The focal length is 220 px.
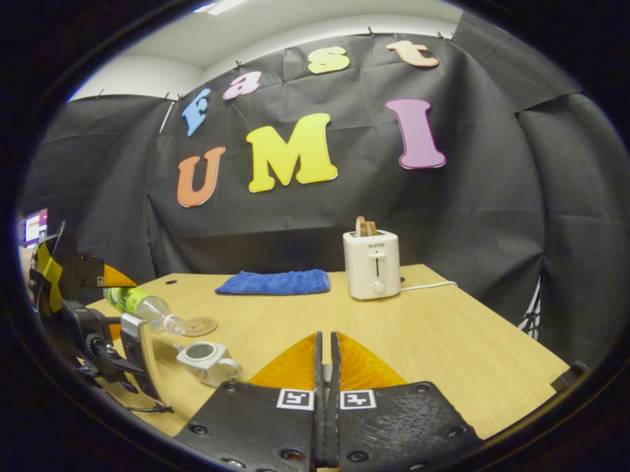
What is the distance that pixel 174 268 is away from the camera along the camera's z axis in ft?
3.019

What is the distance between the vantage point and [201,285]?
675mm

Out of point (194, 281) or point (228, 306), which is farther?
point (194, 281)

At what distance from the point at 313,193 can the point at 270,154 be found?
0.262 m

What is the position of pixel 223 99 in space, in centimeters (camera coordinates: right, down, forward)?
(-50.8, -82.9, 80.5)

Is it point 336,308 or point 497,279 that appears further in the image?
point 497,279

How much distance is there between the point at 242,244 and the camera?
79.0 centimetres

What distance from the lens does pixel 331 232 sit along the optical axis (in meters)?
0.701

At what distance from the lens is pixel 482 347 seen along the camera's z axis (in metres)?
0.186

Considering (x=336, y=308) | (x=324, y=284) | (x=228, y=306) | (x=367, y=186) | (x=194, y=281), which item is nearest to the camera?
(x=336, y=308)

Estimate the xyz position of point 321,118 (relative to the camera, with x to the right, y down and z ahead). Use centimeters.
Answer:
(1.4, -50.5, 67.2)

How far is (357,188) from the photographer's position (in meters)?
0.654

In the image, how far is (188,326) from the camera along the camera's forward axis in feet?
1.157

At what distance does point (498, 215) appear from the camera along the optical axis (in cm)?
48.5

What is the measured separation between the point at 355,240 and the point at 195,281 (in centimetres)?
66.0

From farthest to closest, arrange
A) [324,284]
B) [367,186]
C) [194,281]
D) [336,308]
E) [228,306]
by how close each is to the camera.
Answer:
[194,281]
[367,186]
[324,284]
[228,306]
[336,308]

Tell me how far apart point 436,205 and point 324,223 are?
38.1 centimetres

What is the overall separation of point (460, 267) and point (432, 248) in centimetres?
13.1

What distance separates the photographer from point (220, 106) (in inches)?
32.00

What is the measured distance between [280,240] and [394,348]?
0.580m

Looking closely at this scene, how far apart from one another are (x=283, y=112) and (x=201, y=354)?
2.997 ft

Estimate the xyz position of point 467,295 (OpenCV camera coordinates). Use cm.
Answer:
(34.4, 15.4, 36.2)

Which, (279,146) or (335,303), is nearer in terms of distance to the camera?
(335,303)
